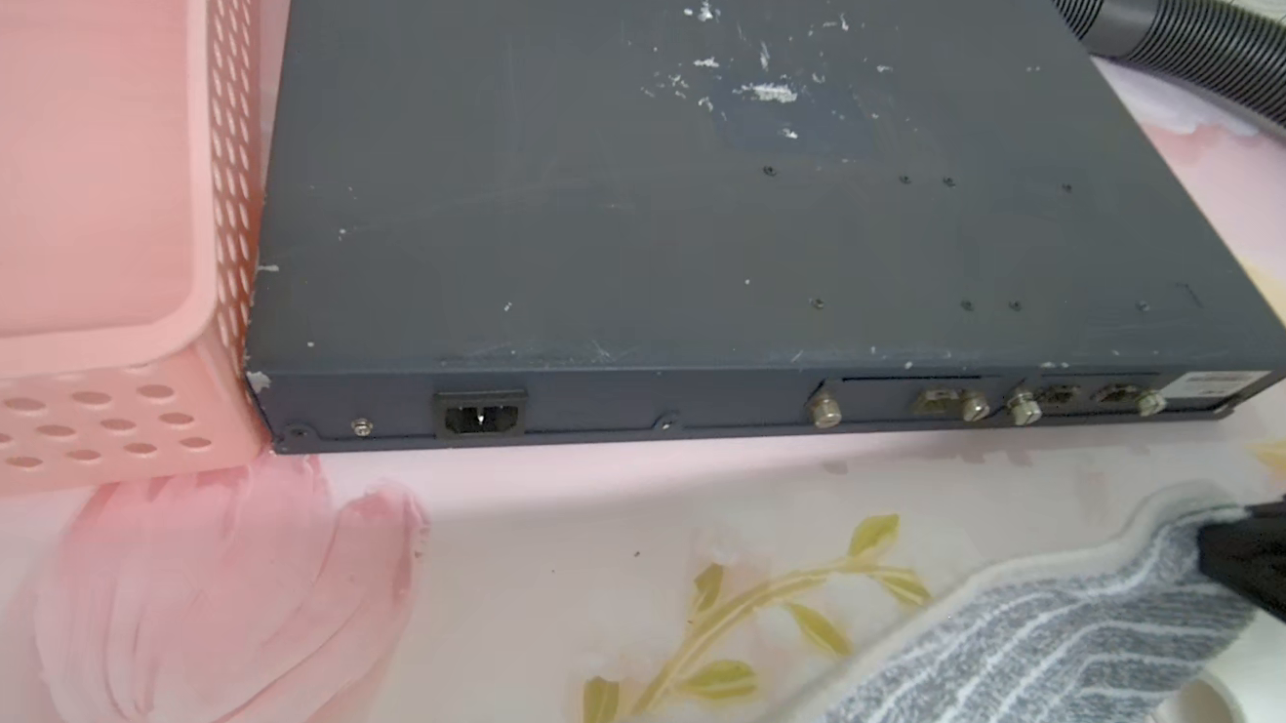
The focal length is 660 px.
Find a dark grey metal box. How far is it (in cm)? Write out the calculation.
Position in the image: (681, 181)
Endpoints: (272, 157), (1251, 284)
Size in the image = sqrt((1251 - 272)^2 + (284 - 157)^2) = 987 px
Real size ≈ 43.6 cm
Distance = focal length * real size / size in the image = 660 * 43.6 / 987 = 29.2 cm
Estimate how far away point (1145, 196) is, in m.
0.333
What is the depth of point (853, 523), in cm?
26.5
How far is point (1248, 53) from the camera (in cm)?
45.5
